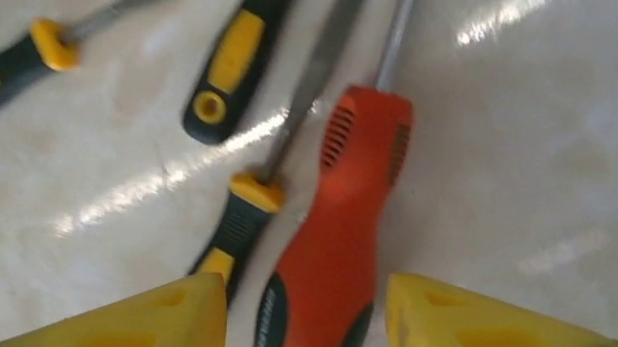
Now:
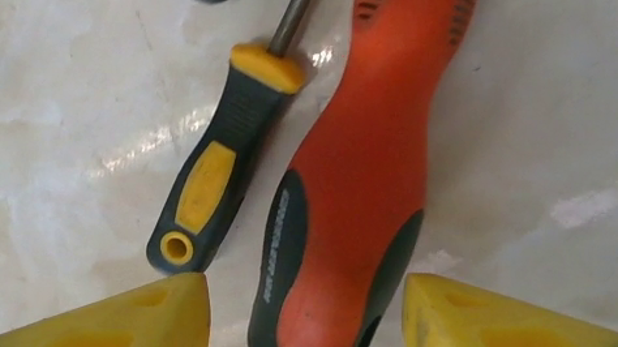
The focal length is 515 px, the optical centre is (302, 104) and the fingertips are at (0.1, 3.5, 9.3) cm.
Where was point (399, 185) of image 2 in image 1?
[354, 286]
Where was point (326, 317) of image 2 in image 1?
out of view
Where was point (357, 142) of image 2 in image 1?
[324, 256]
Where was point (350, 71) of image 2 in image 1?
[318, 203]
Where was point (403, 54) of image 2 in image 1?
[356, 192]
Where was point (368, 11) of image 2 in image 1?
[330, 160]
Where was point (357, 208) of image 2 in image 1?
[324, 304]
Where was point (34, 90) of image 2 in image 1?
[68, 201]
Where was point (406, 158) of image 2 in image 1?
[359, 267]
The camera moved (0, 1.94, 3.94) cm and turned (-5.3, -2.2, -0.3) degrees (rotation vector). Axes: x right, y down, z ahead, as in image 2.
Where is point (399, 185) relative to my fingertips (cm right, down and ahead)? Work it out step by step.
Match in image 1: (354, 286)
Lens distortion: small
With the camera's turn undone = (354, 286) rotated by (5.3, 2.2, 0.3) degrees = (372, 235)
Disparity in y = 235 - 185 = 50 px
Pixels from centre = 235 - 104 = 131 px
Depth = (focal length * move down - pixels from centre * move ahead) / disparity = (515 * 1.94 - 131 * 3.94) / 50 = (999.1 - 516.14) / 50 = 482.96 / 50 = 9.7 cm
Right of the camera = (x - centre x) * depth / focal length = (399 - 302) * 9.7 / 515 = 1.8 cm
Down from the camera = (y - centre y) * depth / focal length = (185 - 104) * 9.7 / 515 = 1.5 cm
Offset = (right, down, depth) - fingertips = (1.8, 1.5, 9.7) - (0.1, 3.5, 9.3) = (1.7, -2.0, 0.4) cm
Between the fingers? maybe
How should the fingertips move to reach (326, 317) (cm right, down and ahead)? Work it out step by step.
Match in image 1: out of view, so can't triangulate
Depth by eye ~ 9.5 cm
Right of the camera = (x - centre x) * depth / focal length = (326 - 302) * 9.5 / 515 = 0.4 cm
Down from the camera = (y - centre y) * depth / focal length = (317 - 104) * 9.5 / 515 = 3.9 cm
Offset = (right, down, depth) - fingertips = (0.4, 3.9, 9.5) - (0.1, 3.5, 9.3) = (0.3, 0.4, 0.2) cm
Between the fingers? yes
